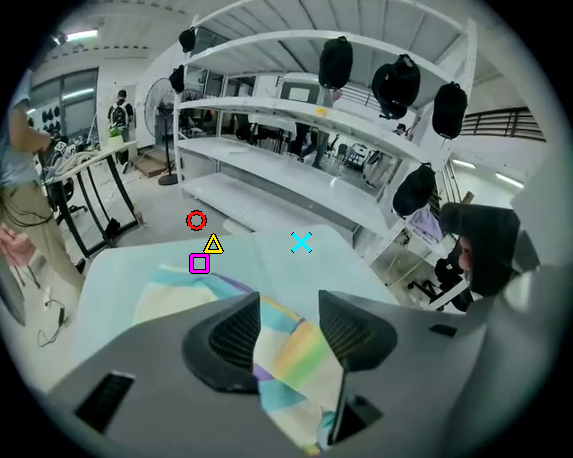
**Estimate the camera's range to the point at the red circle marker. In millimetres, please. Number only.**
1163

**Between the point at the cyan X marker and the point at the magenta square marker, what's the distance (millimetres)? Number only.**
226

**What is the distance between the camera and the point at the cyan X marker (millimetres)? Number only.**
324

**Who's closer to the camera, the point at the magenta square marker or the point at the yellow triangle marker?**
point at the magenta square marker

